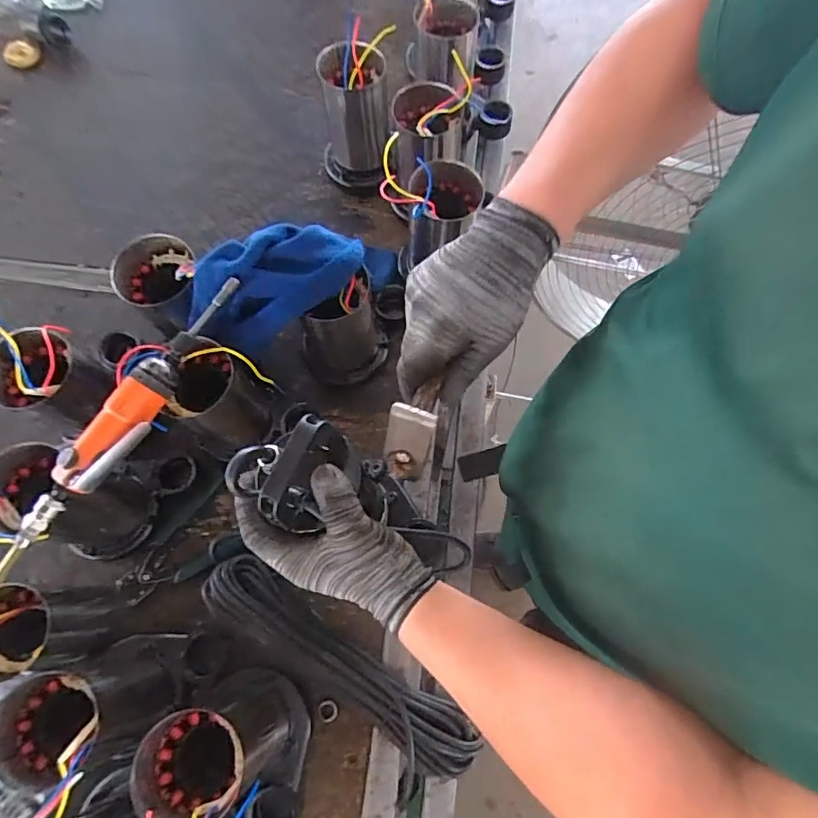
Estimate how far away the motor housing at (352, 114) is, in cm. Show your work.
Opposite edges: (347, 40), (360, 190)
Physical size across the view ≈ 22.6 cm
Apparent size = √((360 - 347)² + (190 - 40)²) = 151 px
Focal length ≈ 500 px
Depth = focal length × physical size / apparent size = 500 × 22.6 / 151 = 74.8 cm
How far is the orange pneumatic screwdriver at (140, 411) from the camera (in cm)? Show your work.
Opposite edges: (240, 282), (18, 544)
Physical size across the view ≈ 33.4 cm
Apparent size = √((240 - 18)² + (544 - 282)²) = 343 px
Depth = focal length × physical size / apparent size = 500 × 33.4 / 343 = 48.7 cm
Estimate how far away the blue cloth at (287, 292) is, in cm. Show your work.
Opposite edges: (192, 324), (350, 237)
Physical size across the view ≈ 20.5 cm
Apparent size = √((350 - 192)² + (324 - 237)²) = 180 px
Depth = focal length × physical size / apparent size = 500 × 20.5 / 180 = 56.9 cm
